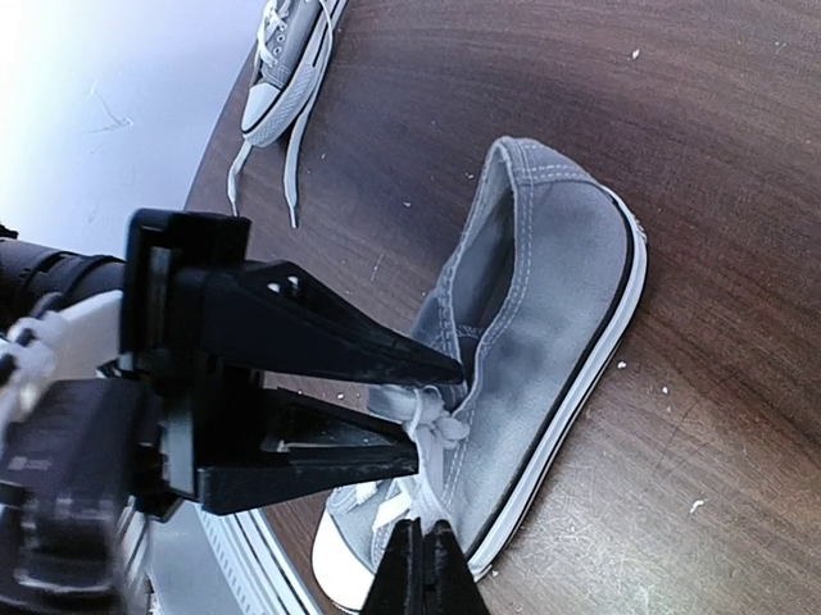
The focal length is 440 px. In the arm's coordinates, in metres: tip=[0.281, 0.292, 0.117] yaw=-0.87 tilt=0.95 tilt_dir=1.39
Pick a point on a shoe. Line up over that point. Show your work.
Shoe: pixel (295, 35)
Going straight down, the gripper lands at: (586, 477)
Gap right in the image ≈ -0.198 m
Gap up in the image ≈ 0.374 m
Image right, in the arm's axes = (cos(yaw), sin(yaw)) = (cos(-0.87), sin(-0.87)) = (0.645, -0.764)
Image up, in the arm's axes = (-sin(yaw), cos(yaw)) = (0.764, 0.645)
Move = gap right · image right + gap up · image up = -0.198 · (0.645, -0.764) + 0.374 · (0.764, 0.645) = (0.158, 0.393) m
New position = tip + move = (0.281, 0.292) + (0.158, 0.393) = (0.439, 0.685) m
Length of the move = √(0.158² + 0.393²) = 0.424 m
Lined up already (within 0.02 m)? 0.424 ≥ 0.02, so no
